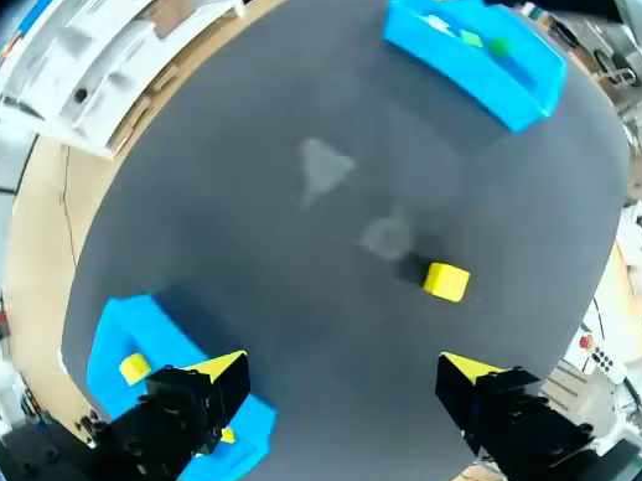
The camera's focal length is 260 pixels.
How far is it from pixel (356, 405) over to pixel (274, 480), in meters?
0.189 m
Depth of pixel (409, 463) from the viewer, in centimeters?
24.2 cm
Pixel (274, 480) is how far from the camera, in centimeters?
25.1 cm
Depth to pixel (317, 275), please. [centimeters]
26.4 cm
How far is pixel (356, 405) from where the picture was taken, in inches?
10.0 in
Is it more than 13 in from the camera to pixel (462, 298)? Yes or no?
no
